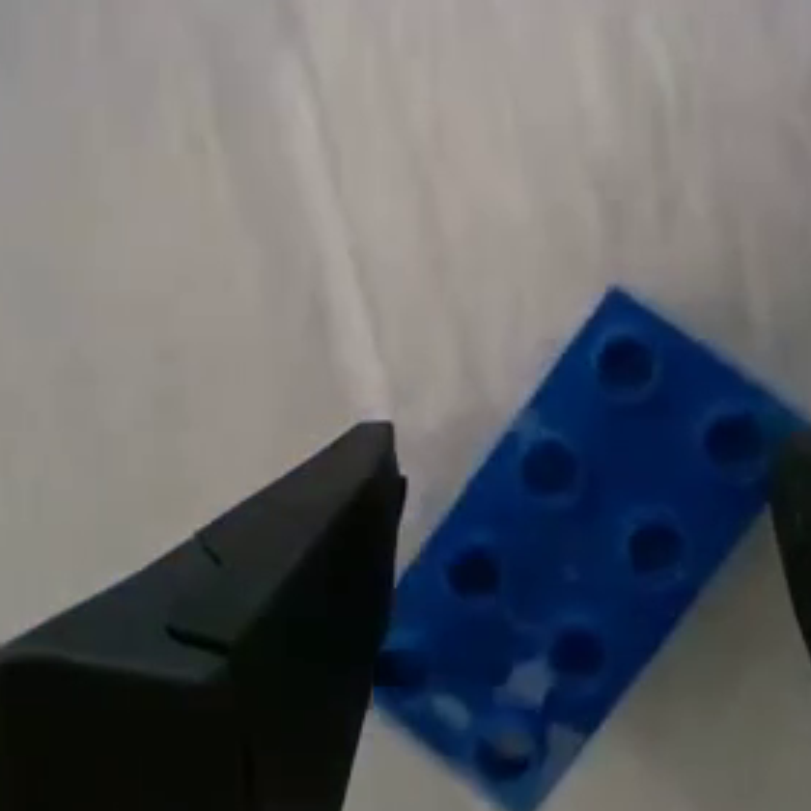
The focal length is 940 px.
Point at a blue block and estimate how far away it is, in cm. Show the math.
Location: (603, 511)
Edge pixels: (430, 742), (718, 357)
Size in pixels = √((718 − 430)² + (742 − 357)²) = 481 px
Actual size ≈ 5.6 cm
Depth = focal length × actual size / size in pixels = 940 × 5.6 / 481 = 10.9 cm
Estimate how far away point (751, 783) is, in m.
0.127
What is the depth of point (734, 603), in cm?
12.9
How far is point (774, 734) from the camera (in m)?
0.127
